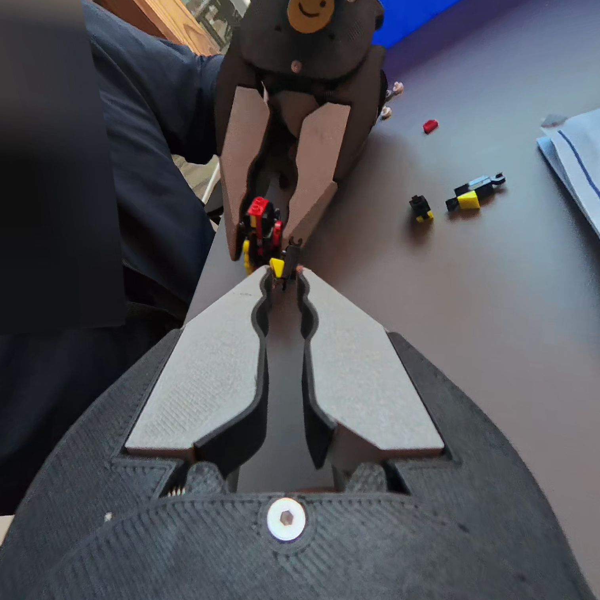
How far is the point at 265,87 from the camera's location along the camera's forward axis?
0.608ft

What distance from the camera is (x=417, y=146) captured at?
0.222 metres

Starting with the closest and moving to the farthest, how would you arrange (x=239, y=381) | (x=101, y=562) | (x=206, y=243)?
(x=101, y=562), (x=239, y=381), (x=206, y=243)

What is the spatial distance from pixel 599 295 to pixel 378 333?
8.9 cm

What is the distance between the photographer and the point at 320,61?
0.173 metres

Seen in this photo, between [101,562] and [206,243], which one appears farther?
[206,243]

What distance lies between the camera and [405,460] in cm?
6.4

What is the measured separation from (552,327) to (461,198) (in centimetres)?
7.7

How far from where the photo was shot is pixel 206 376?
0.079 metres

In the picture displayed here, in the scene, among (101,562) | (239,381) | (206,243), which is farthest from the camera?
(206,243)

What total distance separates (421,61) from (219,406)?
0.321 meters

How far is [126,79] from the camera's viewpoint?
31.6 centimetres

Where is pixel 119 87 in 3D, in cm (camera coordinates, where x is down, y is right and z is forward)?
(-21.5, -18.4, 31.5)

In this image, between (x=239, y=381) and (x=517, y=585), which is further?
(x=239, y=381)

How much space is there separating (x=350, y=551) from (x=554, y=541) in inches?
1.34

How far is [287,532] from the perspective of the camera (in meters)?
0.053

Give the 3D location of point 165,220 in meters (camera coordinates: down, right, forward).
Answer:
(-0.084, -0.144, 0.333)

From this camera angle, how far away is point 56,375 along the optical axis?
26.9cm

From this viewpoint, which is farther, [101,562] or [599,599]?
[599,599]

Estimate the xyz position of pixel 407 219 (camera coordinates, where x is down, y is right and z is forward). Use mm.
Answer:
(-48, 64, 194)

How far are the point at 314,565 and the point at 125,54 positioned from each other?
437 millimetres

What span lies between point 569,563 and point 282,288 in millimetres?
197

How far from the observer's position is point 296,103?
0.653ft
